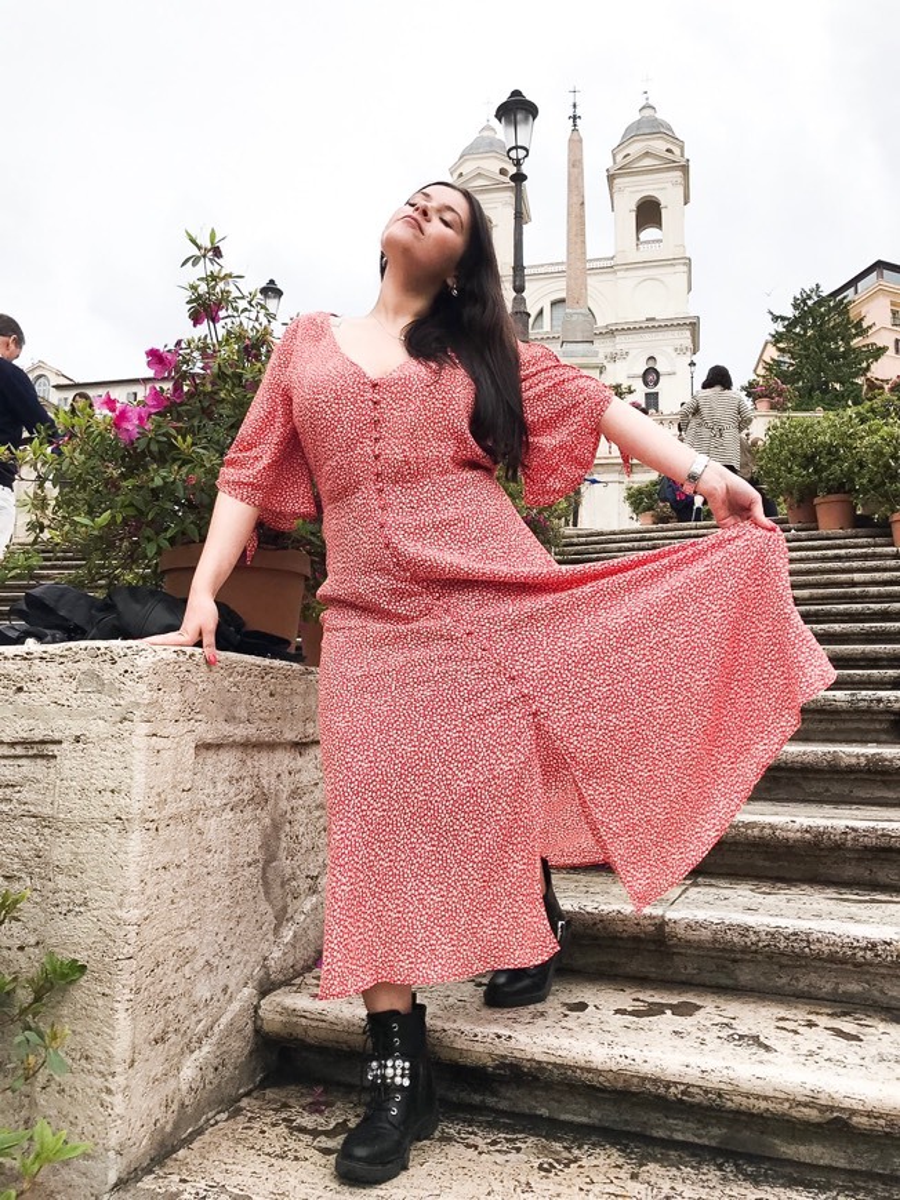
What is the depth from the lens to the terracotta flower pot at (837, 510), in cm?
684.8
